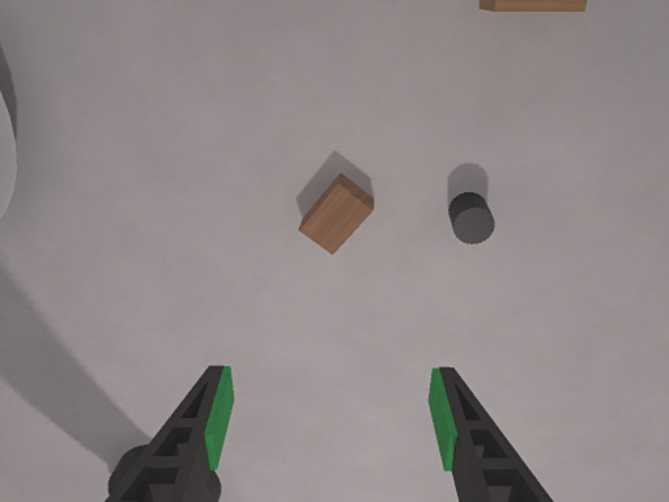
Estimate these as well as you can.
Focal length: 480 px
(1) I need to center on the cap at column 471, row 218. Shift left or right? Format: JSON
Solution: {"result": "right"}
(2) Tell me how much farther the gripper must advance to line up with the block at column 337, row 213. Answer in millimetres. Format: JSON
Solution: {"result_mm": 123}
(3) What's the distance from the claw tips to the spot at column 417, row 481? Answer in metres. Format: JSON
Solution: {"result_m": 0.275}
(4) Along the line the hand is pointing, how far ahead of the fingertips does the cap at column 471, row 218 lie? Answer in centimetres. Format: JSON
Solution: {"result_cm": 11.2}
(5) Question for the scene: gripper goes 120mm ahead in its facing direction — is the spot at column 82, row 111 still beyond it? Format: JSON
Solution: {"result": true}
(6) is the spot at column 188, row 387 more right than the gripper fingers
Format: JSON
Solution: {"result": false}
